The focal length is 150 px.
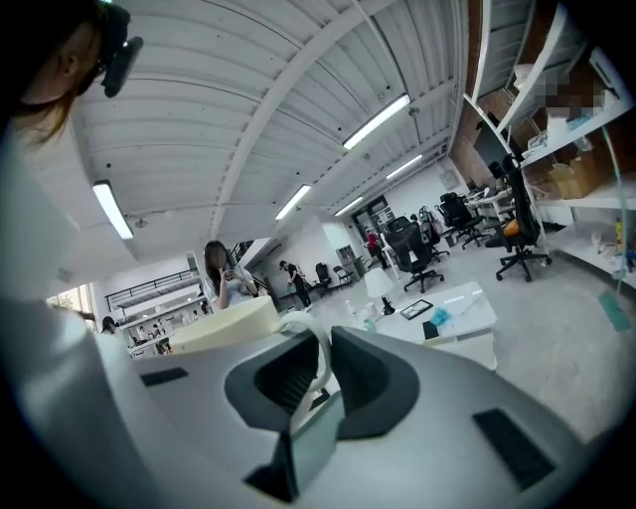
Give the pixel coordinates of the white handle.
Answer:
(321,360)

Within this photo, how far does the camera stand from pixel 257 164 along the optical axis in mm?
2187

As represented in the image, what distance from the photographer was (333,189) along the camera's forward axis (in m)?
4.438

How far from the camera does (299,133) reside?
195.9 cm

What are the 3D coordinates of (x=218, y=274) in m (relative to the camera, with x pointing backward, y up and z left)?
(-1.185, -0.195, 0.937)

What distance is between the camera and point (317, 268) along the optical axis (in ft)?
17.666

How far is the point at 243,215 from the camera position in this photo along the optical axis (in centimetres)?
340.3

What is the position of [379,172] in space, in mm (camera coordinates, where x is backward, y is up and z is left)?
(-4380, 2633, -1846)

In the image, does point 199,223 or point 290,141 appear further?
point 199,223

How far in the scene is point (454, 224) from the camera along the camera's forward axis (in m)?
2.609

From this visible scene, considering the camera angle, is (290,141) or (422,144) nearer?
(290,141)

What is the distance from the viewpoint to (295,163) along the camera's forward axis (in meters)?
2.601

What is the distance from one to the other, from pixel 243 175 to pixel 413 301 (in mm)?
2956

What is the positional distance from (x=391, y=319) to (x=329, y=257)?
4.158m

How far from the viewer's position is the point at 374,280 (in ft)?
3.568

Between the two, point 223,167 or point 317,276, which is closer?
point 223,167

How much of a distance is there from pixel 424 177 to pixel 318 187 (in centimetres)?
383.0

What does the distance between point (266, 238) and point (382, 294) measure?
4.778 m
